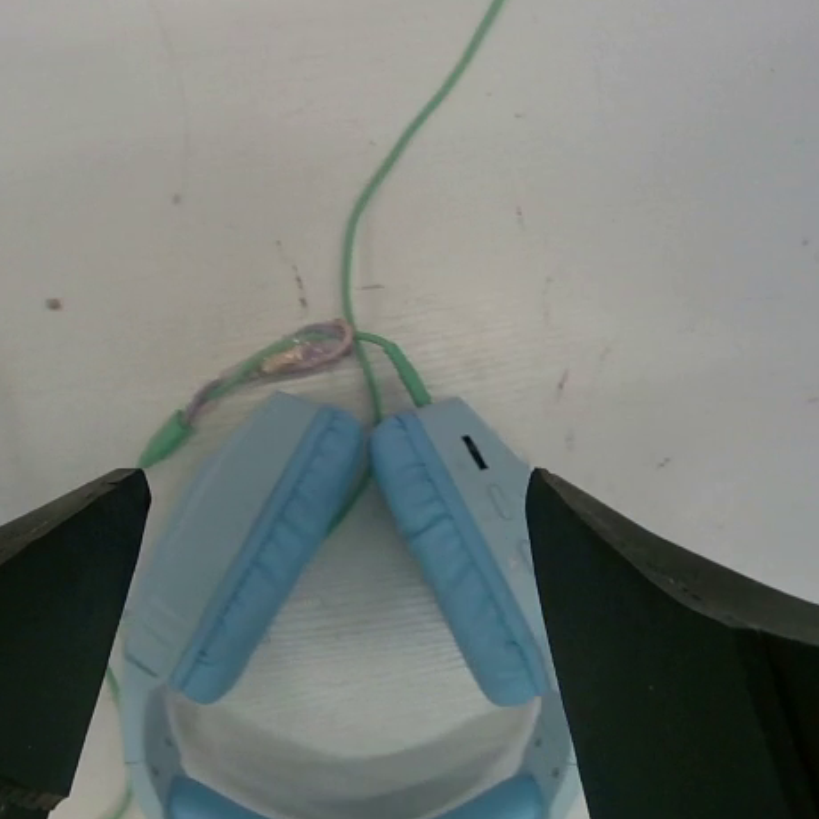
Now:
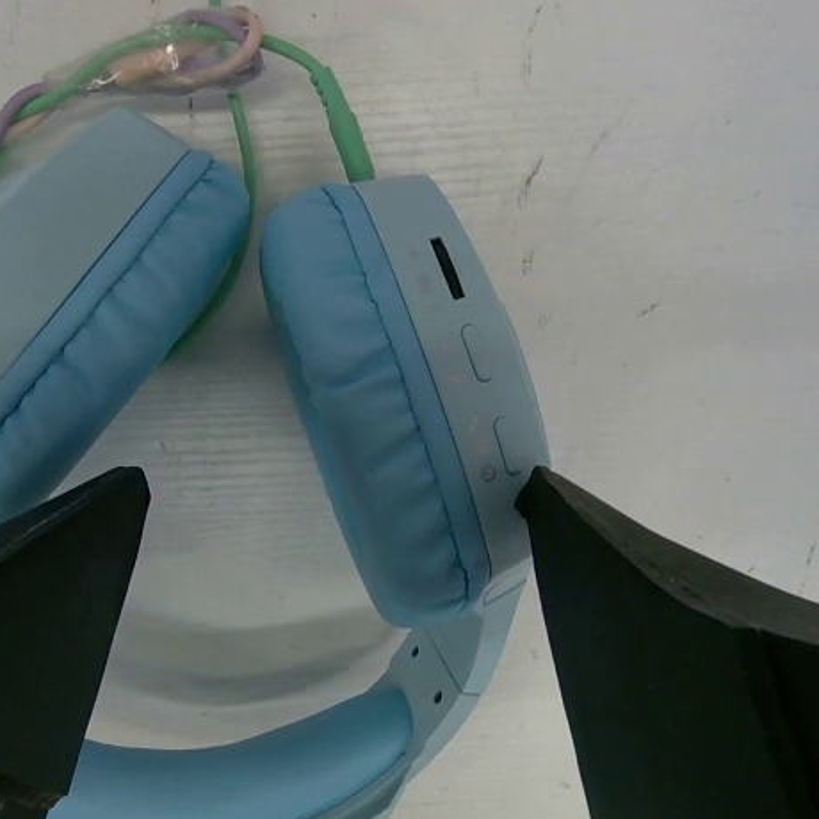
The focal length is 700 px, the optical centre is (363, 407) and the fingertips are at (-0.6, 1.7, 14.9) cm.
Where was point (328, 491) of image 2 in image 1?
[444, 623]
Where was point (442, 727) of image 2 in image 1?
[561, 794]
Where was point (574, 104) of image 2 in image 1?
[583, 332]
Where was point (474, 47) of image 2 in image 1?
[510, 307]
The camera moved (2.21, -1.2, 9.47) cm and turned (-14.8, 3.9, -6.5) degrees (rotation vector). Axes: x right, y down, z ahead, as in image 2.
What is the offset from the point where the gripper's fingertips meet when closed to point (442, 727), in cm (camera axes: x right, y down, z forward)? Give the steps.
Same point in image 1: (561, 794)
Lens distortion: small
With the camera's turn undone = (561, 794) rotated by (14.8, -3.9, 6.5) degrees = (463, 594)
Parallax in y = 594 - 727 = -133 px
Pixels from centre = 594 - 407 = 187 px
Depth = (focal length × move down - pixels from centre × move ahead) / parallax = (700 × (-1.2) - 187 × 9.47) / (-133) = (-840 - 1770.89) / (-133) = -2610.89 / (-133) = 19.6 cm
Right of the camera = (x - centre x) × depth / focal length = (442 - 363) × 19.6 / 700 = 2.2 cm
Down from the camera = (y - centre y) × depth / focal length = (727 - 407) × 19.6 / 700 = 9.0 cm
Offset = (right, down, depth) - fingertips = (2.2, 9.0, 19.6) - (-0.6, 1.7, 14.9) = (2.8, 7.3, 4.7) cm
Between the fingers? no
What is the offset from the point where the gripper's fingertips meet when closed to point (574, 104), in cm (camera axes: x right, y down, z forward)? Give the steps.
Same point in image 1: (583, 332)
Lens distortion: small
With the camera's turn undone = (583, 332) rotated by (14.8, -3.9, 6.5) degrees = (561, 168)
Parallax in y = 168 - 104 = 64 px
Pixels from centre = 168 - 407 = -239 px
Depth = (focal length × move down - pixels from centre × move ahead) / parallax = (700 × (-1.2) - (-239) × 9.47) / 64 = (-840 - (-2263.33)) / 64 = 1423.33 / 64 = 22.2 cm
Right of the camera = (x - centre x) × depth / focal length = (574 - 363) × 22.2 / 700 = 6.7 cm
Down from the camera = (y - centre y) × depth / focal length = (104 - 407) × 22.2 / 700 = -9.6 cm
Offset = (right, down, depth) - fingertips = (6.7, -9.6, 22.2) - (-0.6, 1.7, 14.9) = (7.3, -11.3, 7.3) cm
Between the fingers? no
